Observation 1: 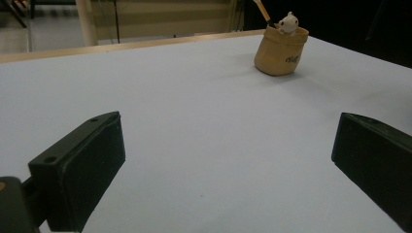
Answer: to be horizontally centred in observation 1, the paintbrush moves left.
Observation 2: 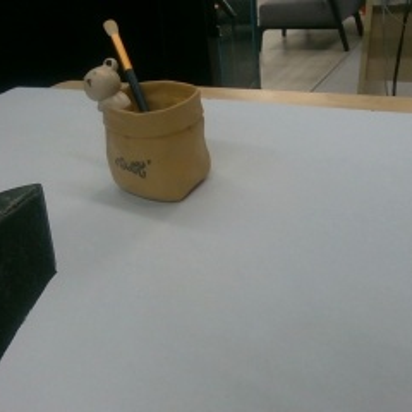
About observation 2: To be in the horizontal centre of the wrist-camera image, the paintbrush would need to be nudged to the right.
